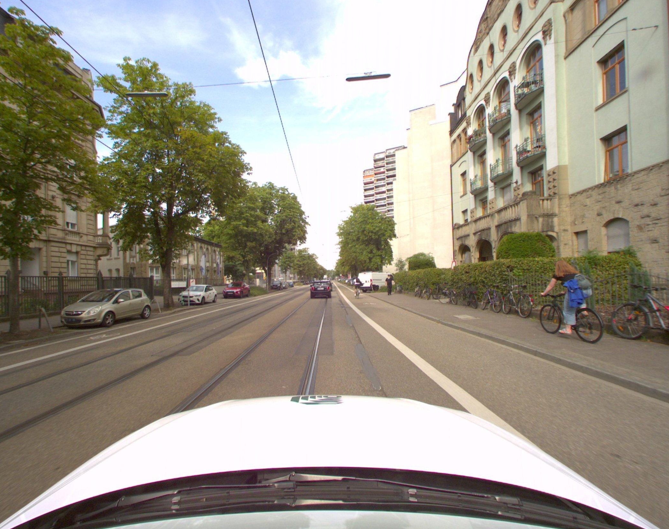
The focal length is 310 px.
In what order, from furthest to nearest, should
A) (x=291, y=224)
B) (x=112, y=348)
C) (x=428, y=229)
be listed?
(x=428, y=229) → (x=291, y=224) → (x=112, y=348)

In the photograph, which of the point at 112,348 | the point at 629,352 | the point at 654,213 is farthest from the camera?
the point at 654,213

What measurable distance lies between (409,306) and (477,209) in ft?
46.1

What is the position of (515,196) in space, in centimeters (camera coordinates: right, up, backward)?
(1133, 423, -2086)

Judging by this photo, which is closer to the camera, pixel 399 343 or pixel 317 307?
pixel 399 343

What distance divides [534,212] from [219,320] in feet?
53.5

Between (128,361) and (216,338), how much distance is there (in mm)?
2562

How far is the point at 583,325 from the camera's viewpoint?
674 cm

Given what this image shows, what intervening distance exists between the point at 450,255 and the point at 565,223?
2088 centimetres

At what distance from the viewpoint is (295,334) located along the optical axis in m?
8.63

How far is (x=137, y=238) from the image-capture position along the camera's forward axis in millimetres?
19891

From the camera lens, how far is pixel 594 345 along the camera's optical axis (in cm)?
637

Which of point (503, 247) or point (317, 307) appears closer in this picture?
point (503, 247)

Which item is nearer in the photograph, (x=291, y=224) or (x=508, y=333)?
(x=508, y=333)

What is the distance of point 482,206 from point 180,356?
25.3 metres

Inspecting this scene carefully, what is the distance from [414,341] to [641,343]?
415 centimetres

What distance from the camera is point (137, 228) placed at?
1722cm

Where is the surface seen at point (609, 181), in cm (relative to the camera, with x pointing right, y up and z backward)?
(1182, 353, -1461)

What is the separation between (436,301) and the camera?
1827 cm

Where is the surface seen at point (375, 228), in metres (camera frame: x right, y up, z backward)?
(5.47, 4.93, -44.51)

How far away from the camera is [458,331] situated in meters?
8.87

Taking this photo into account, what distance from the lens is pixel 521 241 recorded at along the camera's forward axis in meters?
13.1

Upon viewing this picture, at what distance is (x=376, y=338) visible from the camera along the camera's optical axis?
798cm
